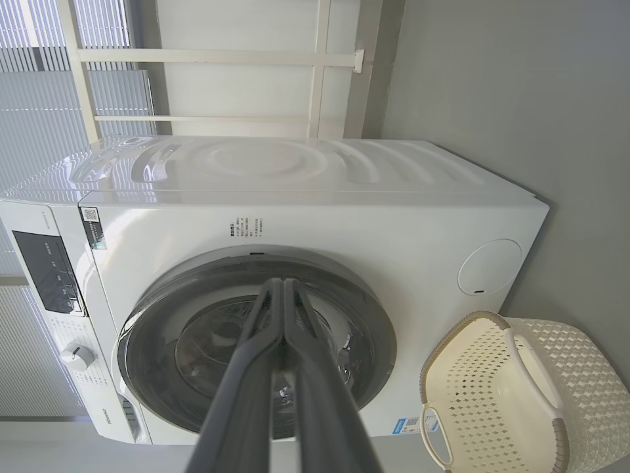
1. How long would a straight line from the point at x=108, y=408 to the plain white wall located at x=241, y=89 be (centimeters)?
approximately 103.3 centimeters
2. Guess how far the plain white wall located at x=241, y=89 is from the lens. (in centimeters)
approximately 112.1 centimeters
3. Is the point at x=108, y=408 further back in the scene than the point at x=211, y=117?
no
